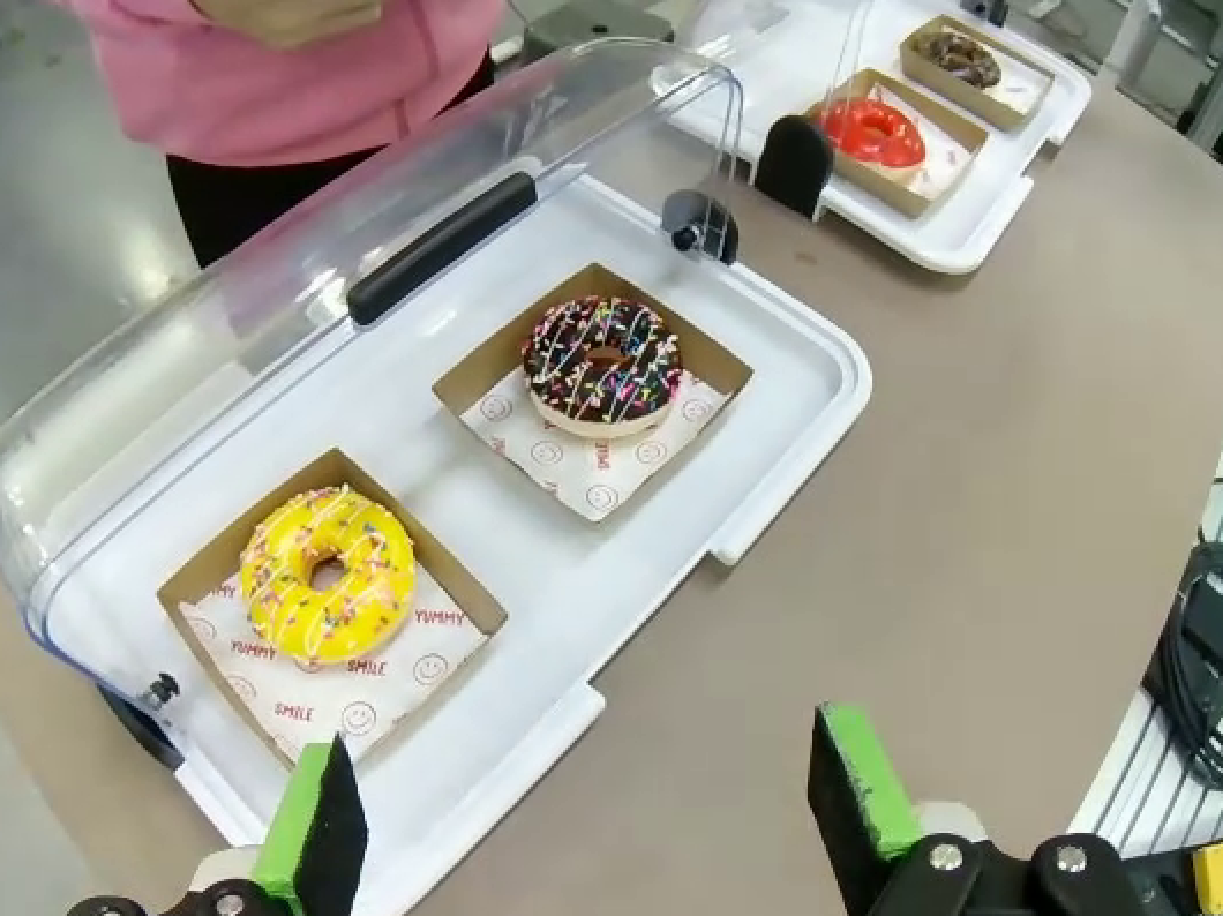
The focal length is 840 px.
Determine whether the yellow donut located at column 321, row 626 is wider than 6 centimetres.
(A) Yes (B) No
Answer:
A
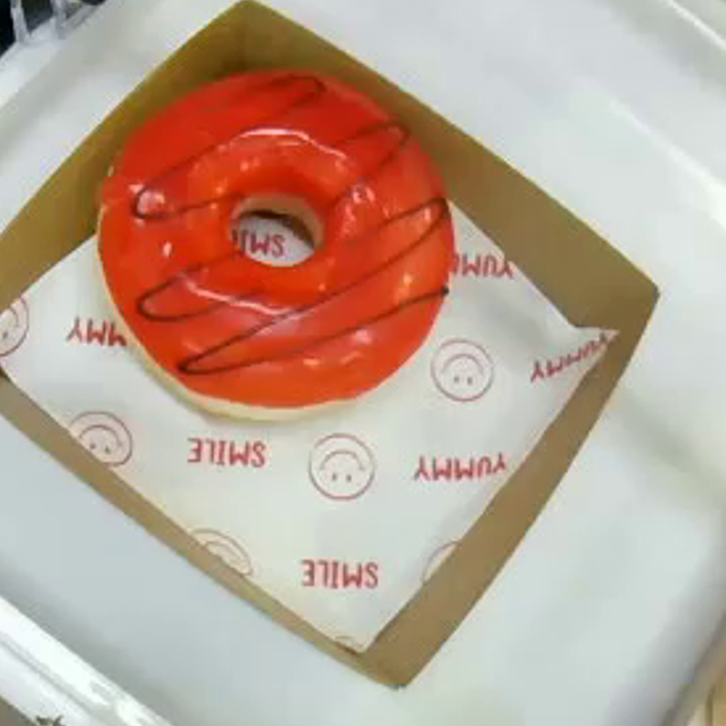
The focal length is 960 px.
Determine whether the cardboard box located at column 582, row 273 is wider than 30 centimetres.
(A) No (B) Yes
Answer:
A
